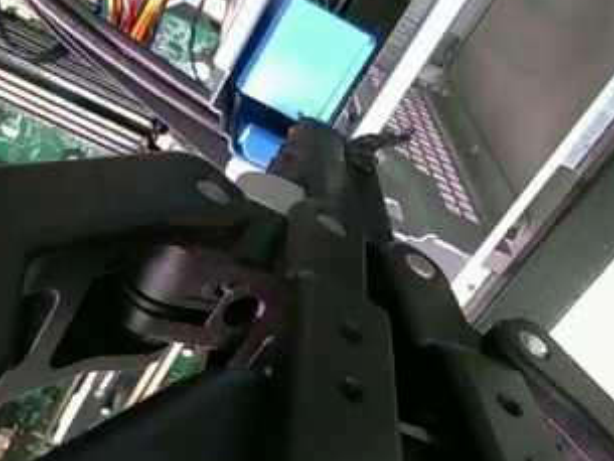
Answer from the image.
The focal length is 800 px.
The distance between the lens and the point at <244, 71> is 19.4 centimeters.
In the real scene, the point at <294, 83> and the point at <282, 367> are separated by 11.1 centimeters, point to point.
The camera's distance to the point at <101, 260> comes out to 9.7 centimeters.
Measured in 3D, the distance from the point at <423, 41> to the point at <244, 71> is 4.3 centimeters.
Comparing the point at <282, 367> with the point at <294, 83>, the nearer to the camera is the point at <282, 367>.
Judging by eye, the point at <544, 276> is 19.7 centimeters from the camera.
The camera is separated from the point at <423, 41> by 18.6 centimeters.
